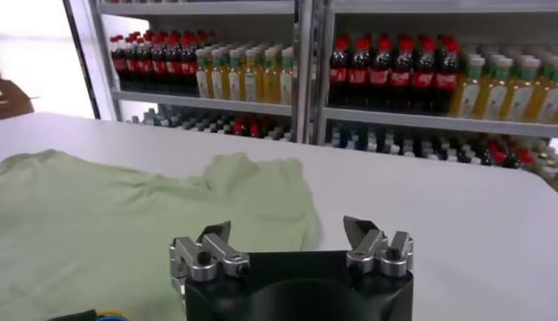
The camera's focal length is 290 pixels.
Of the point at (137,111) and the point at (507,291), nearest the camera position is the point at (507,291).
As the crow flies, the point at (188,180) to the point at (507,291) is 16.7 in.
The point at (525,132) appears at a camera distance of 35.6 in.
